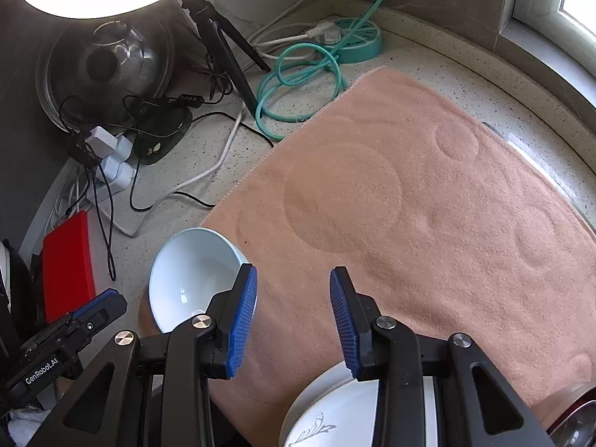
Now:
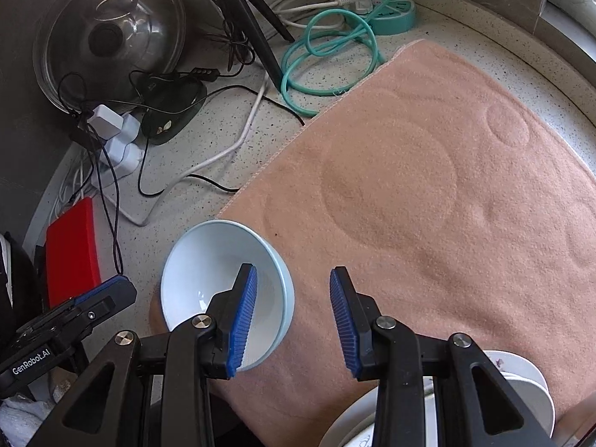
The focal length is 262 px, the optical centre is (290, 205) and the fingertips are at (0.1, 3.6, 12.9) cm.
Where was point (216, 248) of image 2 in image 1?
[196, 252]
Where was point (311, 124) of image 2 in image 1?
[276, 149]
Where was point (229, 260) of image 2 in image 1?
[206, 262]
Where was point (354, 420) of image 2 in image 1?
[308, 400]
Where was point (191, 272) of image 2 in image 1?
[175, 272]
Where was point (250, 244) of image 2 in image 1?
[224, 250]
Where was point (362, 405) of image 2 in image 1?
[316, 387]
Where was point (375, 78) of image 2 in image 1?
[334, 106]
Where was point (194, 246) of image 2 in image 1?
[178, 250]
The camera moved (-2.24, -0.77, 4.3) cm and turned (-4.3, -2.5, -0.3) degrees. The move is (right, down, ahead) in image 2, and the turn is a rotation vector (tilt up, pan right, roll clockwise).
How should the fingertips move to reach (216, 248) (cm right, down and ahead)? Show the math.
Same point in image 1: (196, 252)
Lens distortion: too large to triangulate
Estimated depth ≈ 19.4 cm
Right of the camera ≈ -5.7 cm
Down from the camera ≈ 3.3 cm
From the fingertips = (right, down, depth) − fingertips = (-5.7, 3.3, 19.4) − (0.1, 3.6, 12.9) = (-5.8, -0.3, 6.5) cm
Would closing now pinch that exact spot? no
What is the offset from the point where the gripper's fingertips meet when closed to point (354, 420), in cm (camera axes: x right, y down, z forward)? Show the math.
Same point in image 1: (308, 400)
Lens distortion: too large to triangulate
Estimated depth ≈ 13.3 cm
Right of the camera ≈ 4.5 cm
Down from the camera ≈ 15.1 cm
From the fingertips = (right, down, depth) − fingertips = (4.5, 15.1, 13.3) − (0.1, 3.6, 12.9) = (4.4, 11.5, 0.4) cm
Would closing now pinch that exact spot? no
